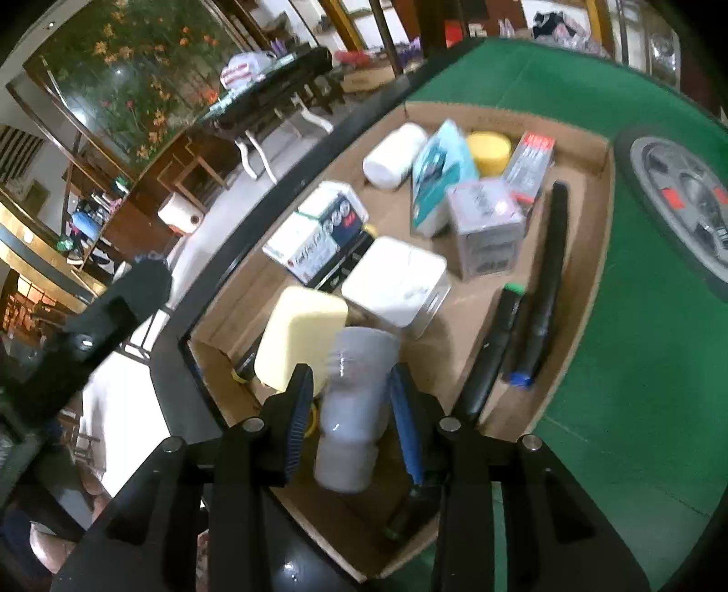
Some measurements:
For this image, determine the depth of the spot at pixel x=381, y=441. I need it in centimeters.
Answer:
13.2 centimeters
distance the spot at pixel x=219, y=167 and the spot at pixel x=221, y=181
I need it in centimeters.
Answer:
18.8 centimeters
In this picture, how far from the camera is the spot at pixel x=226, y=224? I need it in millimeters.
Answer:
1871 millimeters
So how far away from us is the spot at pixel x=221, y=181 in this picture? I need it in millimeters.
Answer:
2105 millimeters
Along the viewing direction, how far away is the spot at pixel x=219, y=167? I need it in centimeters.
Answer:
215.7 centimeters
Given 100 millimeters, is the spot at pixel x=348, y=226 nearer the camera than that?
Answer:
no
